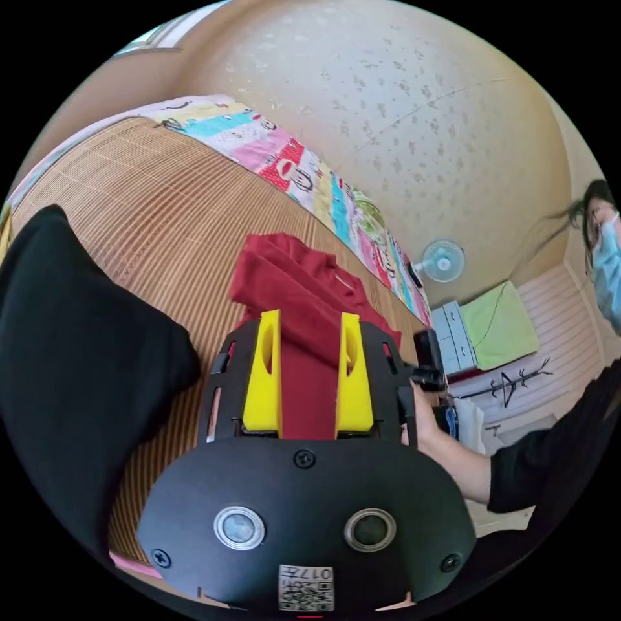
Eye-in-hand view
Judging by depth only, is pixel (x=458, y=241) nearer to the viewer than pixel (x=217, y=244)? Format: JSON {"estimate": false}
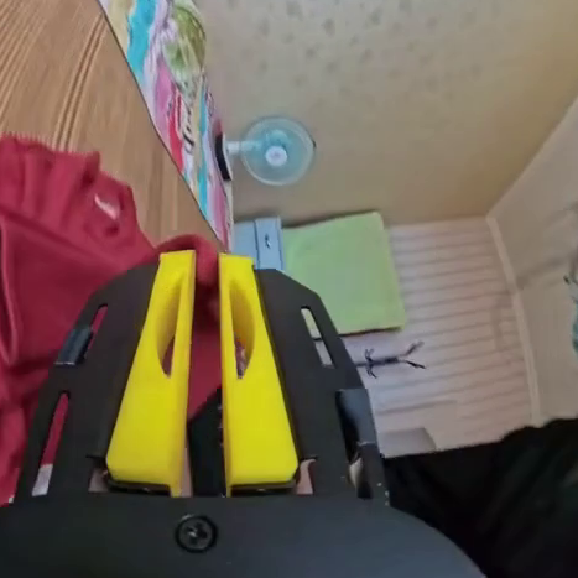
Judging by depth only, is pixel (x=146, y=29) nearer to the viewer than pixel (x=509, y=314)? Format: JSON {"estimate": true}
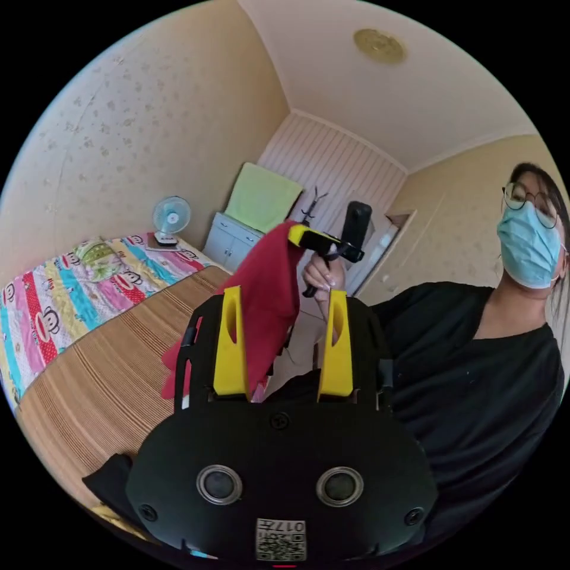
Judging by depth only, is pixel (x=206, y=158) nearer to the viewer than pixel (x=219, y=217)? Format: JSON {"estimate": true}
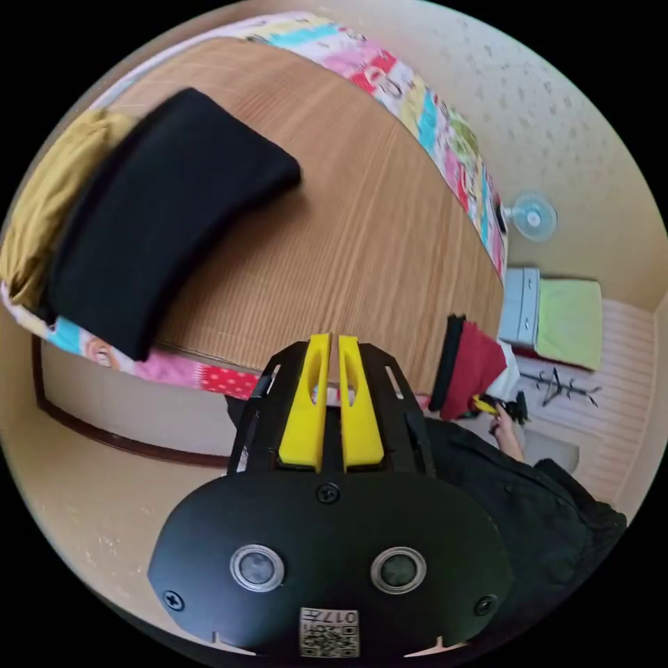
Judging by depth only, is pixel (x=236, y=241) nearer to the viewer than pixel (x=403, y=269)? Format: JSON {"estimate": true}
